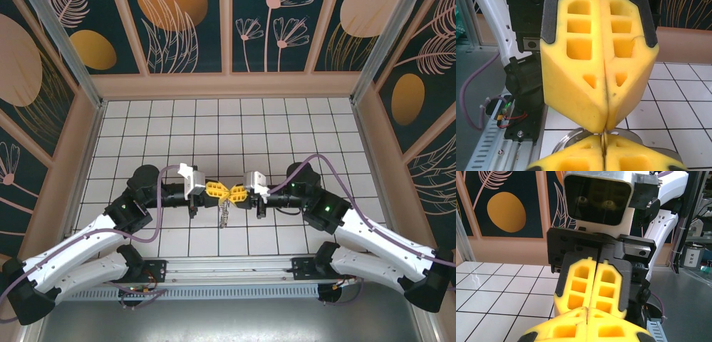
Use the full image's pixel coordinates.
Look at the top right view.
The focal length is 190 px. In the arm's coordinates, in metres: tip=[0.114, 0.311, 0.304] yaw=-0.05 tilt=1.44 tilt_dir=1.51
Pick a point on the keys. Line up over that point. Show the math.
Keys: at (603, 141)
Spot straight below the gripper: (603, 146)
Gap right in the image ≈ -0.002 m
Gap up in the image ≈ -0.006 m, ignoring height (the point only appears above the landing spot because of the viewpoint)
Image right, in the arm's axes = (cos(yaw), sin(yaw)) = (cos(-0.05), sin(-0.05)) = (0.999, -0.050)
Image up, in the arm's axes = (-sin(yaw), cos(yaw)) = (0.050, 0.999)
Move = gap right · image right + gap up · image up = -0.002 · (0.999, -0.050) + (-0.006) · (0.050, 0.999) = (-0.002, -0.006) m
Target = tip + move = (0.114, 0.311) + (-0.002, -0.006) = (0.112, 0.305) m
Length of the move = √((-0.002)² + (-0.006)²) = 0.006 m
Lined up before the move (within 0.02 m)? 0.006 < 0.02, so yes
